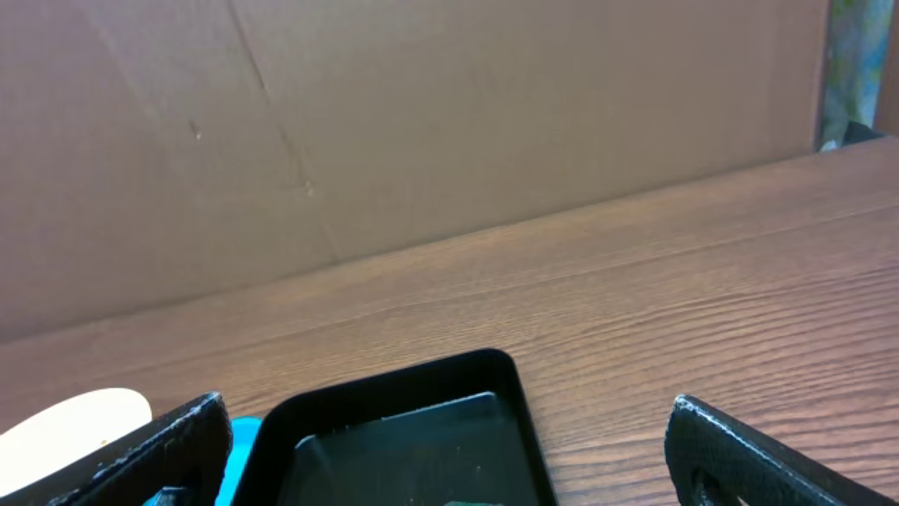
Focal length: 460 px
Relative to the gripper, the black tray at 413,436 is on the left.
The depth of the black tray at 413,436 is 0.327 m.
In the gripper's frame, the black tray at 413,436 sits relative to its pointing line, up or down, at 0.186 m down.
